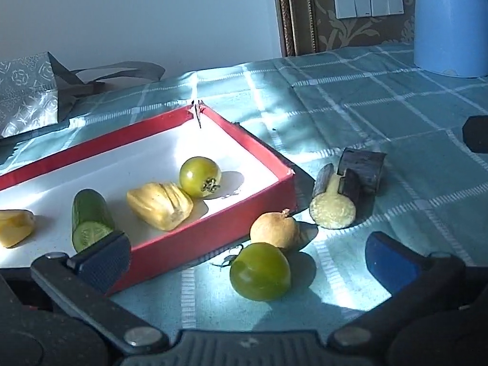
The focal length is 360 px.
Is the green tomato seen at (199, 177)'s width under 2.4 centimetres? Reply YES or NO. NO.
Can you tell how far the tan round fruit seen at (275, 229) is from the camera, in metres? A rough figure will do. 0.22 metres.
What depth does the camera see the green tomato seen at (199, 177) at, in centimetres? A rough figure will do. 28 centimetres.
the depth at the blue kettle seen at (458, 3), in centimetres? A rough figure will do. 45 centimetres.
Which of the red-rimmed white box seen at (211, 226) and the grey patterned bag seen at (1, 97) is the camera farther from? The grey patterned bag.
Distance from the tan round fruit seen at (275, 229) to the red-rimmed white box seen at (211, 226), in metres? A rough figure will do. 0.04 metres.
